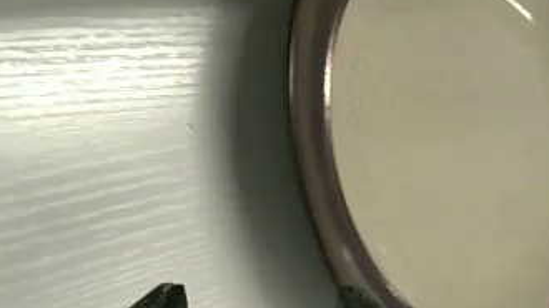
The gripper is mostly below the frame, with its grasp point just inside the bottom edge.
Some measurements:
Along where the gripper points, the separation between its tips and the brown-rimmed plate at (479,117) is 5in.
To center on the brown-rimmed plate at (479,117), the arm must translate right.
